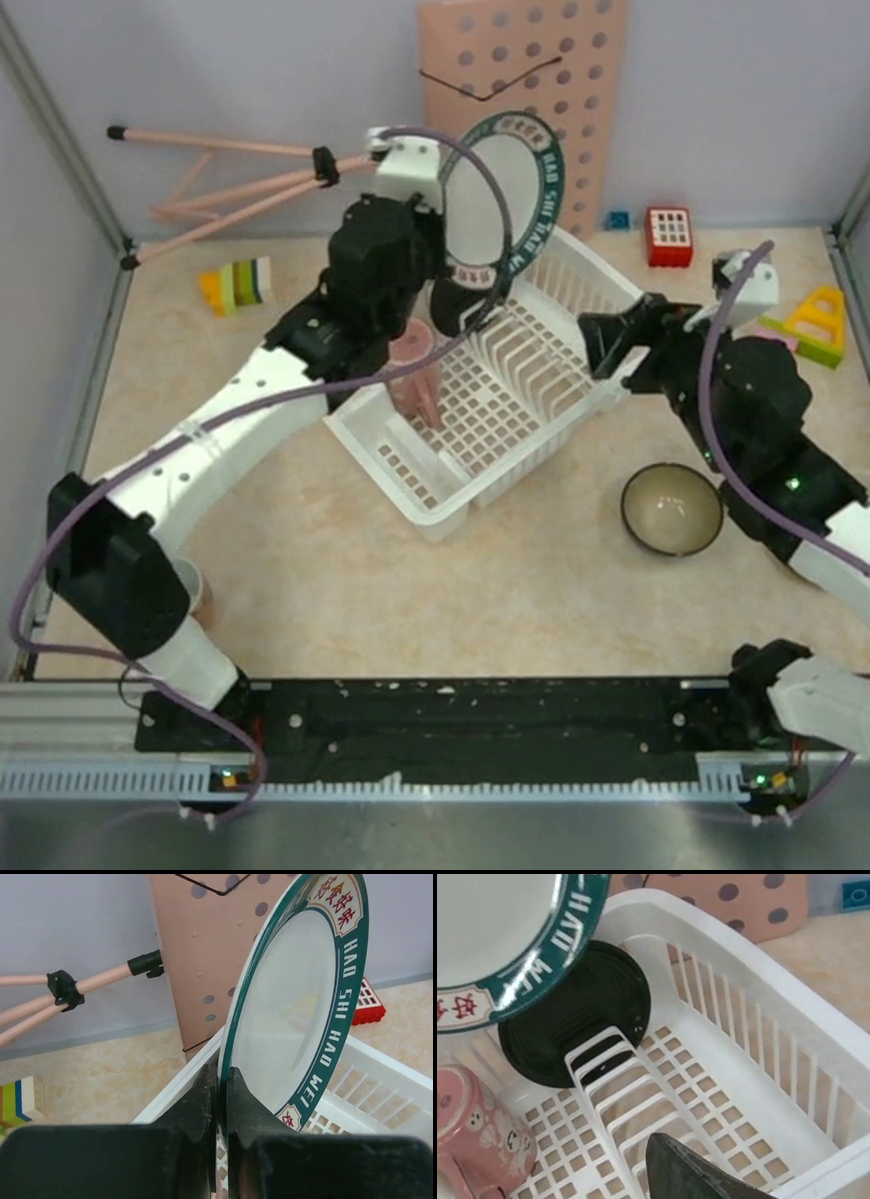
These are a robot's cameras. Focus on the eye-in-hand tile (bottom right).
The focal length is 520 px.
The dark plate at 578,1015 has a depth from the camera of 49.9 cm.
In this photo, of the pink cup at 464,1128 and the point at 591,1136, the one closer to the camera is the pink cup at 464,1128.
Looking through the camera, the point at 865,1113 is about 34.2 cm away.
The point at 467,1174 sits 42.1 cm from the camera.
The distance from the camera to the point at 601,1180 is 45.8 cm.
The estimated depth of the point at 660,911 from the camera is 45.7 cm.
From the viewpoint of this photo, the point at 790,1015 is 36.7 cm away.
